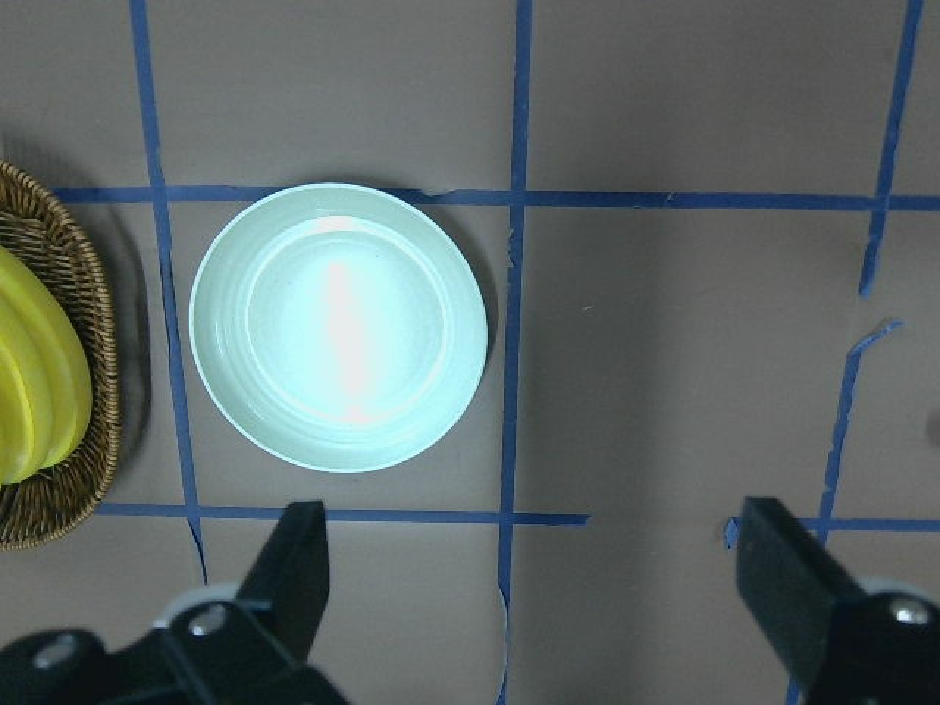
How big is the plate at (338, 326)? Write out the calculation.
Real size ≈ 19.8 cm
Opposite edges: (190, 329), (486, 329)
Size in pixels = 486 − 190 = 296 px
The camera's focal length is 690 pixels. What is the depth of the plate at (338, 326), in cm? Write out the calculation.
Depth = focal length × real size / size in pixels = 690 × 19.8 / 296 = 46.2 cm
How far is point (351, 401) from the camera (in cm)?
48.6
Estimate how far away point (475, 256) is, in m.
0.463
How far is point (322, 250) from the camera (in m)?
0.457
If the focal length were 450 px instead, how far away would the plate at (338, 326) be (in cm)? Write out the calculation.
Depth = focal length × real size / size in pixels = 450 × 19.8 / 296 = 30.1 cm
